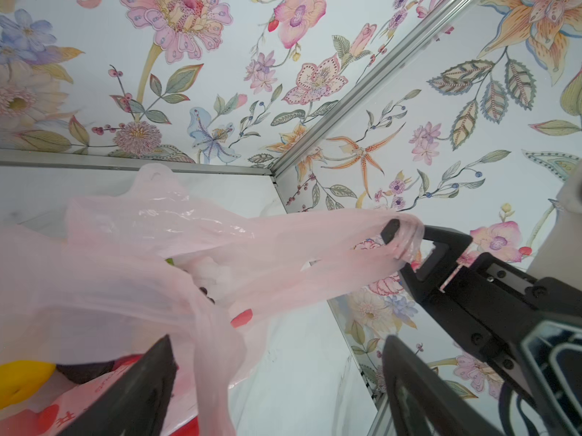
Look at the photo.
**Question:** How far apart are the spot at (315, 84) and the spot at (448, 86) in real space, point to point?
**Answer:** 312 millimeters

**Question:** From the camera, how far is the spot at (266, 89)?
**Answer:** 555 millimeters

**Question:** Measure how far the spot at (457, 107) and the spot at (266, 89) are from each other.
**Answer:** 445 millimeters

